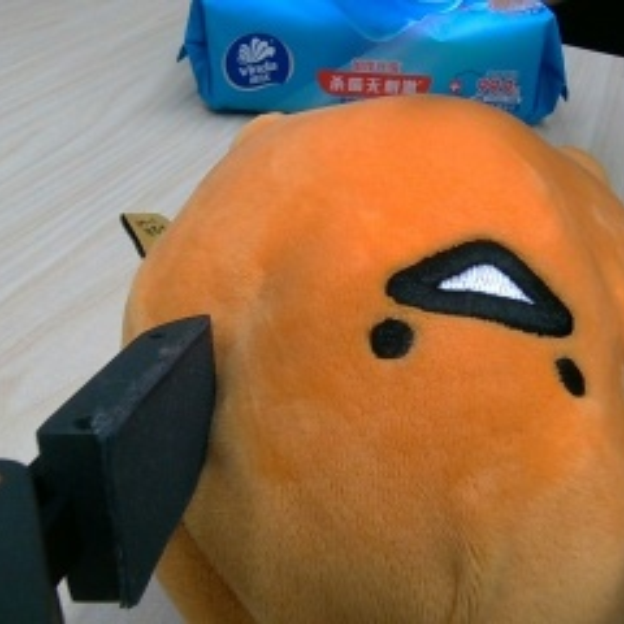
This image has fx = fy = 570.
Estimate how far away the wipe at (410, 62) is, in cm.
30.9
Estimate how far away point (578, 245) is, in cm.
9.2
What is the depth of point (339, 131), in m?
0.100
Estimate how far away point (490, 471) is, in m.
0.077
